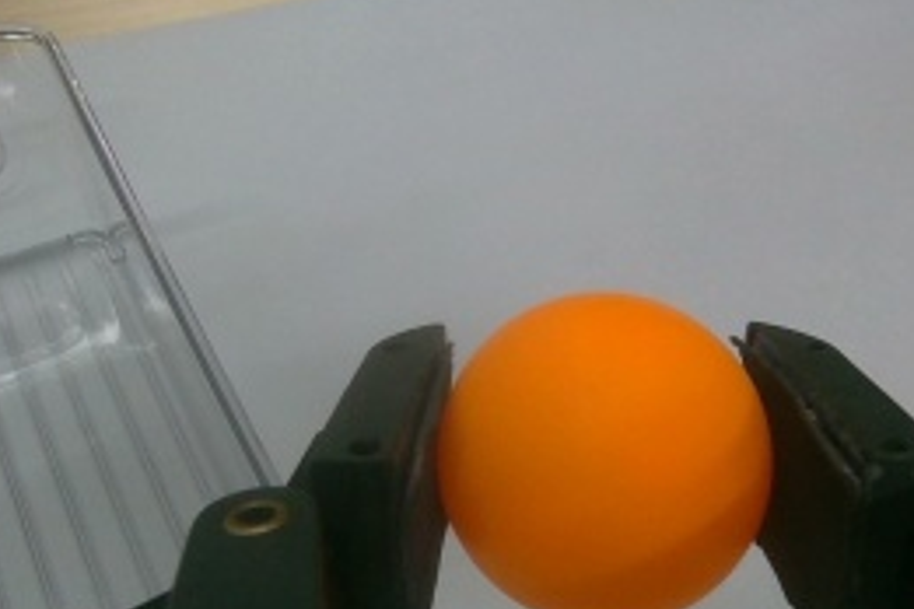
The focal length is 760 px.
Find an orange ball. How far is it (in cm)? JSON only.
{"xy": [607, 467], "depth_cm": 6.7}
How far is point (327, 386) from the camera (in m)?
0.231
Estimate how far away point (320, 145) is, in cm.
29.0
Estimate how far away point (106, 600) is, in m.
0.186
